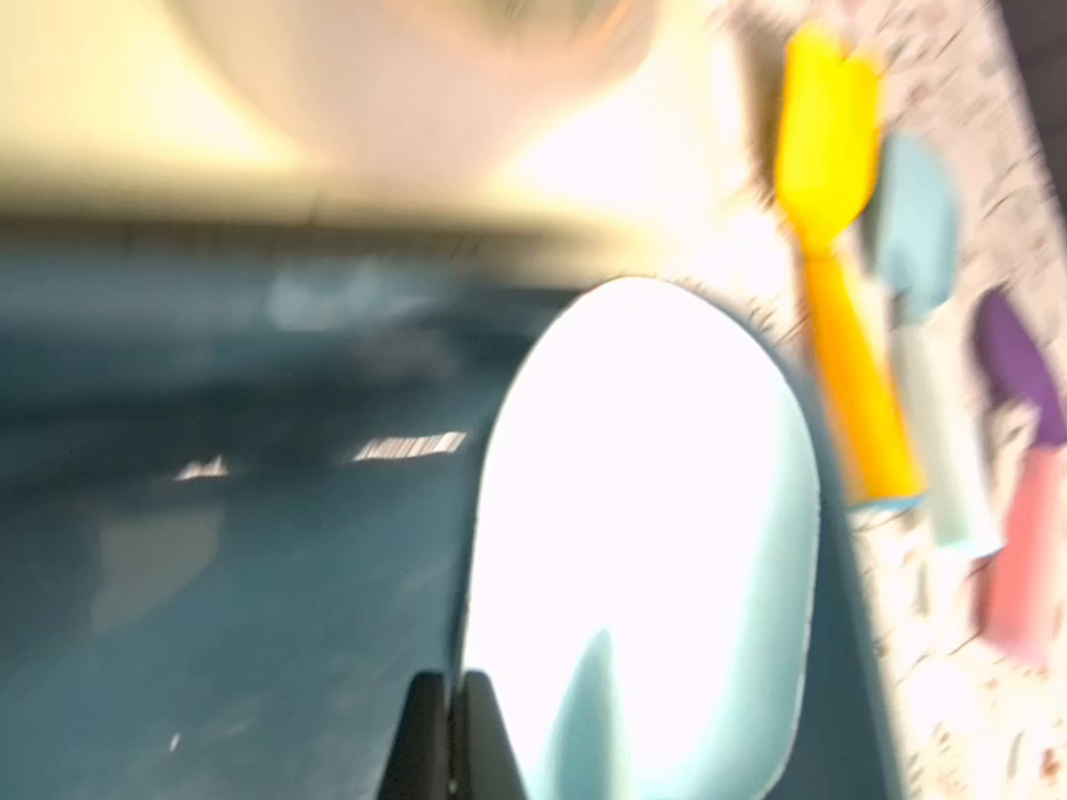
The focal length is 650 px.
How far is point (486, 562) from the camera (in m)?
0.10
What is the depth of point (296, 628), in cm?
15.6
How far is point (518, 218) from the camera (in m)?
0.17
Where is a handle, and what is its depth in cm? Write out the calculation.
Location: (884, 472)
Opposite edges: (829, 254), (890, 502)
Size in the image = √((890 - 829)² + (502 - 254)²) = 255 px
Physical size ≈ 10.1 cm
Depth = focal length × physical size / size in the image = 650 × 10.1 / 255 = 25.7 cm
